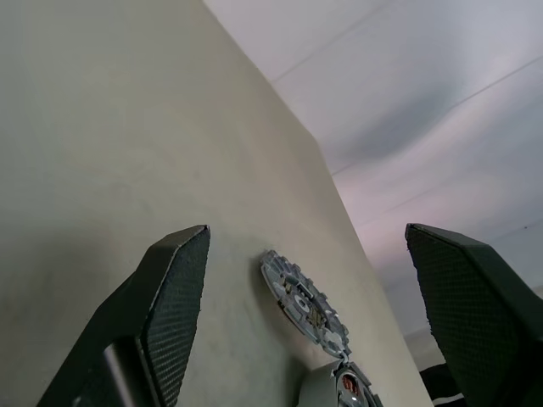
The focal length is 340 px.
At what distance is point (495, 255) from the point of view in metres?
0.073

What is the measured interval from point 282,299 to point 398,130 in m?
0.806

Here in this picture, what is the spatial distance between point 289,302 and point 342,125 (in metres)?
0.722

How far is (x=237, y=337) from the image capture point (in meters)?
0.190

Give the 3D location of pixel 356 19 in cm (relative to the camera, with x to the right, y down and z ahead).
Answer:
(16.7, -37.1, 65.5)

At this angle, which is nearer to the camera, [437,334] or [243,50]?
[437,334]

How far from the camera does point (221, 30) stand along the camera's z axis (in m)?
0.585

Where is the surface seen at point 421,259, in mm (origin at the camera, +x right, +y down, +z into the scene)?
(43, 15, 96)

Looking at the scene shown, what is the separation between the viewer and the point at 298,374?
0.231 metres

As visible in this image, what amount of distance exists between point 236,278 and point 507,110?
97.2 centimetres

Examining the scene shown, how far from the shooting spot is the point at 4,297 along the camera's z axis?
9.6cm

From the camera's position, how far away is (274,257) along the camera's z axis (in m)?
0.251

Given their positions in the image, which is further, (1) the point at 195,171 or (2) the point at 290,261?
(2) the point at 290,261

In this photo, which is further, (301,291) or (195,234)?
(301,291)

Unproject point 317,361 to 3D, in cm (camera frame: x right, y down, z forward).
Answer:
(3.6, 12.6, 26.7)

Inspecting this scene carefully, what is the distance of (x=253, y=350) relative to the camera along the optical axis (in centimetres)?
19.8

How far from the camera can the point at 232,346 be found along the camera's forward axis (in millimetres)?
181

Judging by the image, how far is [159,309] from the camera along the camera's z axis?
6.4 cm

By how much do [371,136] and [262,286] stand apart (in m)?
0.757

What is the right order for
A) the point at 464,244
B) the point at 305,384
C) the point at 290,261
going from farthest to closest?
the point at 290,261 > the point at 305,384 > the point at 464,244

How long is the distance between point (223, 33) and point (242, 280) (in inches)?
20.27

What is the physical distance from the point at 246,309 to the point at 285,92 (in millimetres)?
637

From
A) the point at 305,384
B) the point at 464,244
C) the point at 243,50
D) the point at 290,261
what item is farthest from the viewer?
the point at 243,50
